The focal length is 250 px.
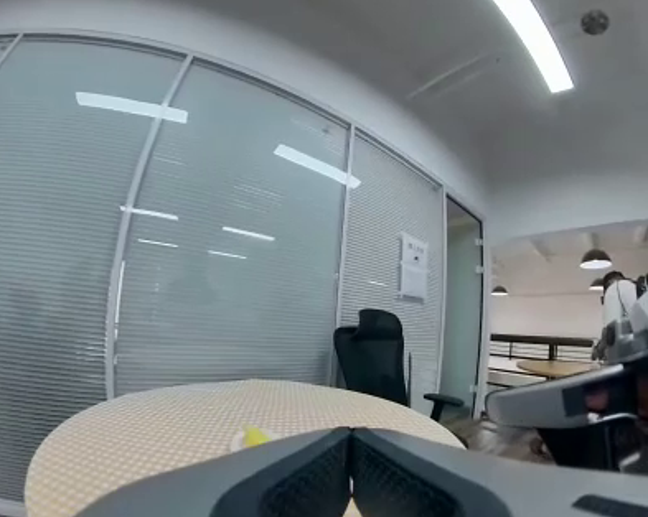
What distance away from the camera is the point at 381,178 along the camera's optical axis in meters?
1.76

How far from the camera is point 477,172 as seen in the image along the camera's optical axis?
2722 mm

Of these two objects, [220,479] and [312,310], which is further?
[312,310]

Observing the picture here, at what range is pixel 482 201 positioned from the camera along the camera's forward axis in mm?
2667

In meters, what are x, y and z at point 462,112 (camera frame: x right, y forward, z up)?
(1.625, 2.676, 1.850)

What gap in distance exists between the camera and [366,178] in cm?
167.6

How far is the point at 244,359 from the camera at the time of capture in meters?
1.06

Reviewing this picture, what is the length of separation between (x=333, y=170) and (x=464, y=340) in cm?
216.2

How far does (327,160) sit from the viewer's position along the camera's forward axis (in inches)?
59.95

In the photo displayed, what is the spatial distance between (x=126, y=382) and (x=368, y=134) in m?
1.99

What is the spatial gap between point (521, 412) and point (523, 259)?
12.838 ft

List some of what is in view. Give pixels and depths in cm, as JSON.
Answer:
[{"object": "corn cob", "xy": [251, 437], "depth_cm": 42.0}]

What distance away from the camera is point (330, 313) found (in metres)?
1.35

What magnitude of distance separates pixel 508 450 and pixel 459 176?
2626 millimetres

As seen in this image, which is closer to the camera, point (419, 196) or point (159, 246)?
point (159, 246)

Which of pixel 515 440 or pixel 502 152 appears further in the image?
pixel 502 152

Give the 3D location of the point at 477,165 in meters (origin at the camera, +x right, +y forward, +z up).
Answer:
(1.842, 2.754, 1.215)

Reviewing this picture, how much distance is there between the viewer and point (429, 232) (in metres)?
1.98
